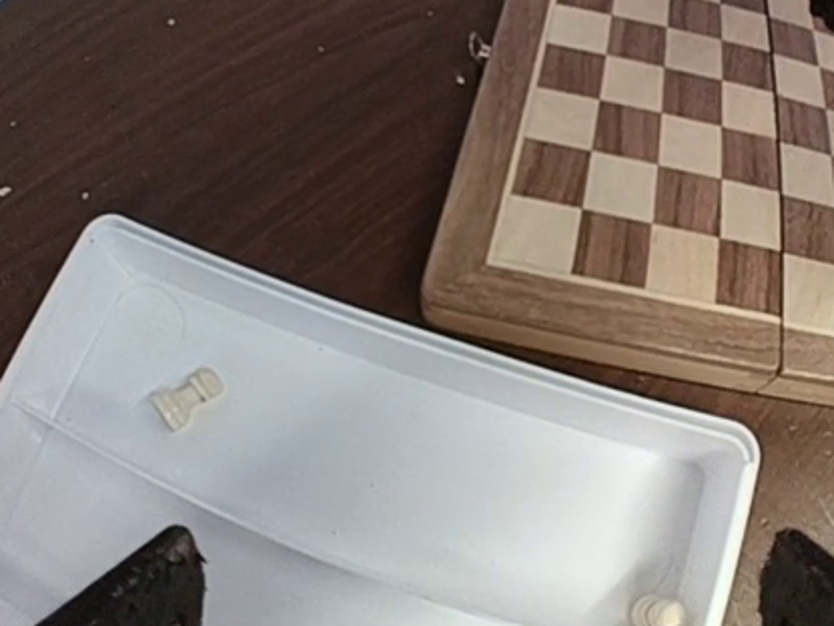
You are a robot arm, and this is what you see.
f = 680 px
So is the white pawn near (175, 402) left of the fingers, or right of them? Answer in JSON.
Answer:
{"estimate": "left"}
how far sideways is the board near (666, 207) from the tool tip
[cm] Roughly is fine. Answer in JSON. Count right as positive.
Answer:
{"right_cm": 8}
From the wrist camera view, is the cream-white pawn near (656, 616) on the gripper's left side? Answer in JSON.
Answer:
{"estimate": false}
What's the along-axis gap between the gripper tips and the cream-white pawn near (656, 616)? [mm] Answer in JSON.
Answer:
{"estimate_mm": 61}
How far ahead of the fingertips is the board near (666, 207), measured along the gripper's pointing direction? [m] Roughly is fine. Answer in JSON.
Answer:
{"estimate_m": 0.19}
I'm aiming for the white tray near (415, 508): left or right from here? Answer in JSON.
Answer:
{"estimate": "left"}
